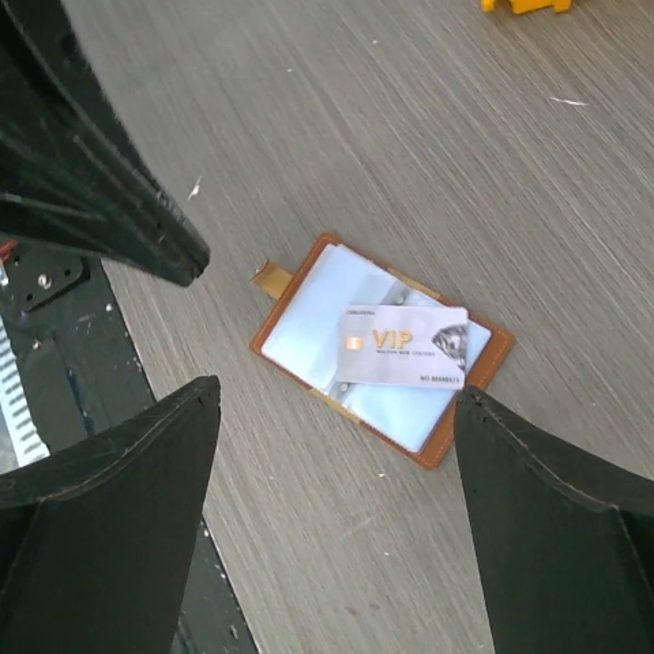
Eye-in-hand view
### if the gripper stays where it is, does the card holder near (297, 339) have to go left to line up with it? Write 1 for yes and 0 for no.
0

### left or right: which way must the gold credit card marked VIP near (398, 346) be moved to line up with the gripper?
Left.

